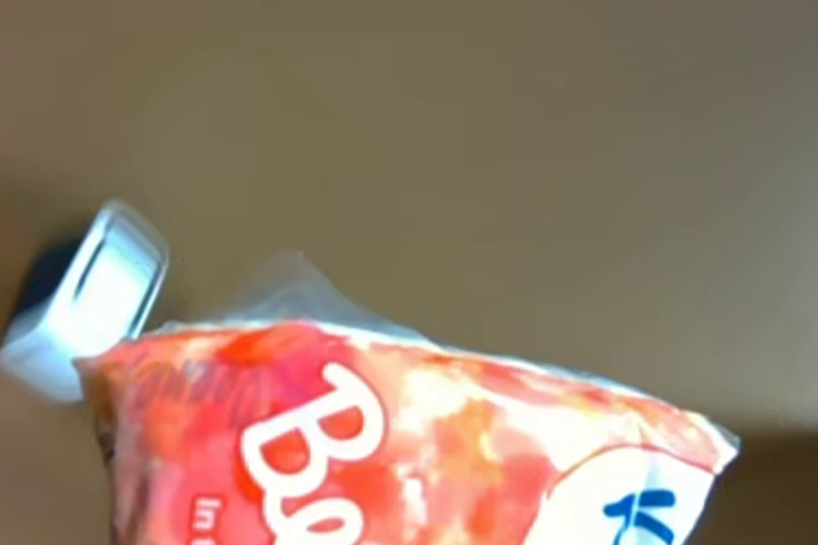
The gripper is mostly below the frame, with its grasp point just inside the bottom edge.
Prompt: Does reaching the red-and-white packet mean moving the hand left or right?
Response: right

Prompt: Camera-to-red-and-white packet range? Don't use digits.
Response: six centimetres

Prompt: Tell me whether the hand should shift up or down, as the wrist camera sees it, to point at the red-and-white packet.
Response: up

